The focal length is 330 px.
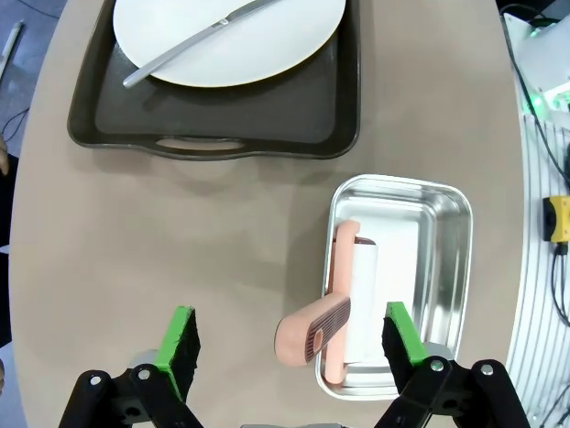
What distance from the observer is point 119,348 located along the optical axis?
0.934 feet

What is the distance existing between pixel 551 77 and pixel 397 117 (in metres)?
0.420

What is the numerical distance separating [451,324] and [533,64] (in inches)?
20.93

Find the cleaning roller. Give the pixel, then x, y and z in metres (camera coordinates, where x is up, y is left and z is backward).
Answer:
(368,289), at (-0.059, -0.066, -0.254)

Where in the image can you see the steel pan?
[446,244]

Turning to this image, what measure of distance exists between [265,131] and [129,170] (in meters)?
0.136

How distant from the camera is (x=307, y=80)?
0.311 m

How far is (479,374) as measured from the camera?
87 millimetres

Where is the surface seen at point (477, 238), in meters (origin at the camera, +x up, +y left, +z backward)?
(-0.025, -0.203, -0.310)

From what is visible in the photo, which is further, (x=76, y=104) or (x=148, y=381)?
(x=76, y=104)

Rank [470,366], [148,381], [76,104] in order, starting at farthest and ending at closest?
[470,366], [76,104], [148,381]

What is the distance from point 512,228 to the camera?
313 mm

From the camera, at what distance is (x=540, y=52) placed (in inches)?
16.93

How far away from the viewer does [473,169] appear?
31.5 cm

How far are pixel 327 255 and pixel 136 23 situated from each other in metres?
0.301

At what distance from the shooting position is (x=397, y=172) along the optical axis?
1.018 feet

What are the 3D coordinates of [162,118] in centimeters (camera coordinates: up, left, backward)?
(9.3, 11.9, -30.2)

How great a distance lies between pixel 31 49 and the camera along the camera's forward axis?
1.094 metres

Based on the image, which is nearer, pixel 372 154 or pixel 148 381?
pixel 148 381
